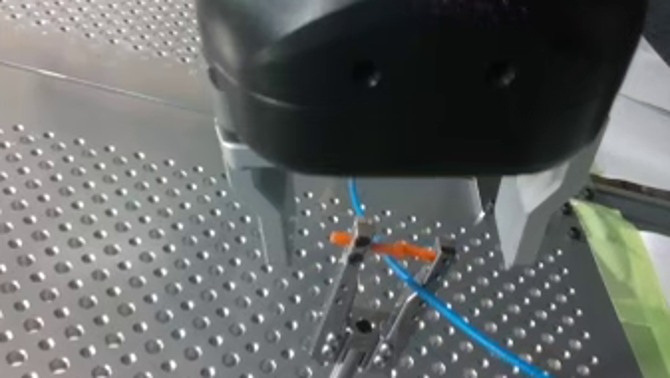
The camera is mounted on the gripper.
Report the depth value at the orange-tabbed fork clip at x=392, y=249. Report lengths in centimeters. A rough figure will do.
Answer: 18 cm
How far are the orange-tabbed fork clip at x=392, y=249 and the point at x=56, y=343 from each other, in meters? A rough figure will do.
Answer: 0.21 m
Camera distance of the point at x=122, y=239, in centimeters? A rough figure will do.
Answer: 37 cm
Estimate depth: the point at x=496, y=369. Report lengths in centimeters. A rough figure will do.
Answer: 36 cm
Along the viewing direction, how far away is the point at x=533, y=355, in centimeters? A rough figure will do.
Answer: 38 cm
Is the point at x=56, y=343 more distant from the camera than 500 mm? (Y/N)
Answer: N
